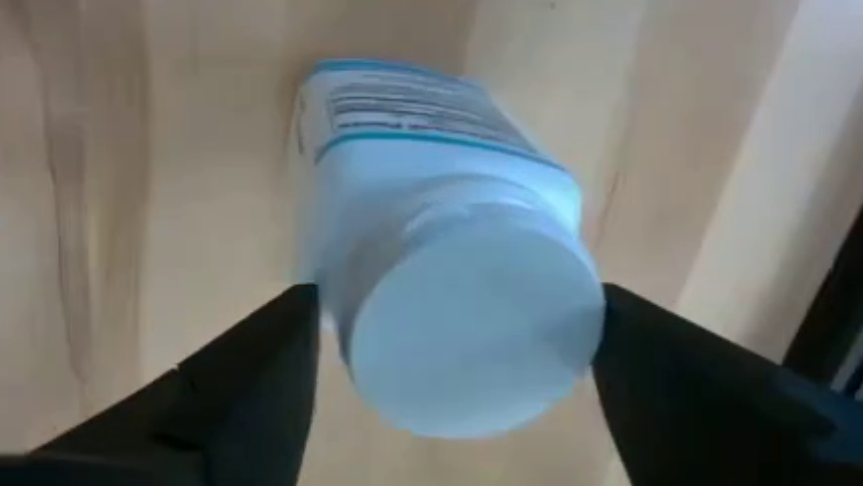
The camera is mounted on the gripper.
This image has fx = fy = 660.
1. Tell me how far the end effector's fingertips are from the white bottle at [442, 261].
2.4 cm
